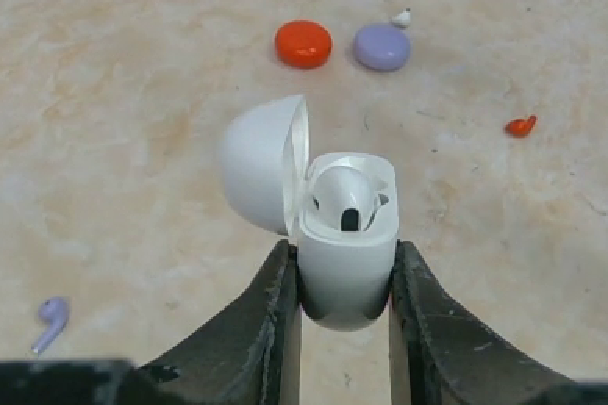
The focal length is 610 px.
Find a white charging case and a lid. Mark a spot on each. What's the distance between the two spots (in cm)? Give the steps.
White charging case: at (269, 174), depth ≈ 12.0 cm
Lid: at (266, 143), depth ≈ 12.1 cm
Gap across the image ≈ 0.6 cm
Depth gap = 12.1 - 12.0 = 0.1 cm
Distance = √(gap across the image² + depth gap²) = √(0.6² + 0.1²) = 0.6 cm
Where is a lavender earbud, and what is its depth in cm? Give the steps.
Position in the image: (53, 311)
Edges: (47, 346), (56, 297)
Size in the image = √((56 - 47)² + (346 - 297)²) = 50 px
True size ≈ 2.8 cm
Distance from the camera = focal length × true size / size in the image = 610 × 2.8 / 50 = 34.2 cm
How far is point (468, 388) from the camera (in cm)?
6.7
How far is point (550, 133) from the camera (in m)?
0.501
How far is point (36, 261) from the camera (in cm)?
37.5
